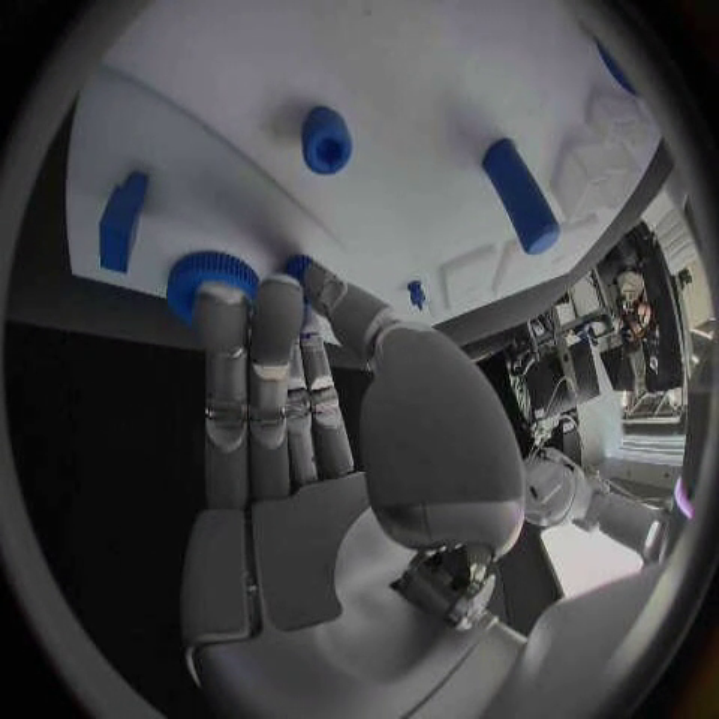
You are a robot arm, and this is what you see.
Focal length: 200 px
When the surface at (364,226) and the surface at (364,155) are compared by camera distance, the farther is the surface at (364,226).
Looking at the surface at (477,277) and the surface at (447,183), the camera sits closer to the surface at (447,183).
The camera sees the surface at (460,183) at a depth of 8 centimeters.
